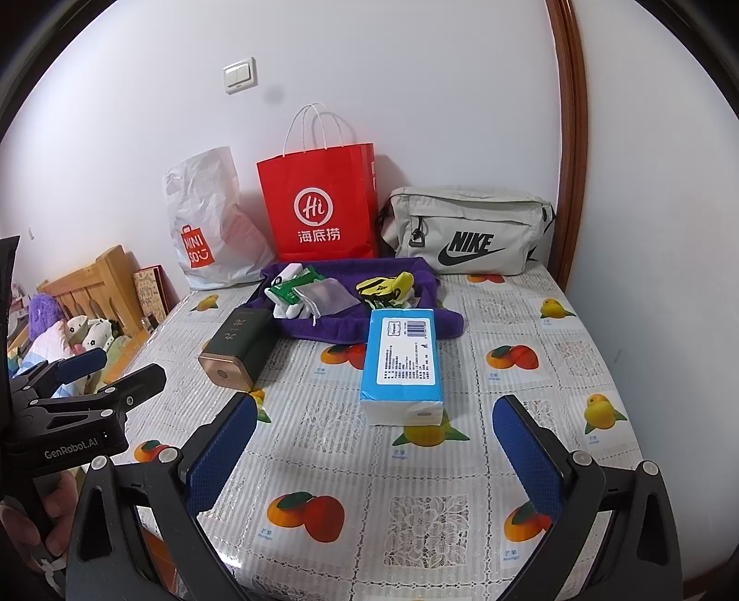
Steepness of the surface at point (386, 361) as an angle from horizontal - 1°
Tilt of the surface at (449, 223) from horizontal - 64°
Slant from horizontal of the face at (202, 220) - 79°
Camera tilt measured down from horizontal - 33°
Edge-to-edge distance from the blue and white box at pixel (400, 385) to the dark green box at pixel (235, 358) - 6.1 inches
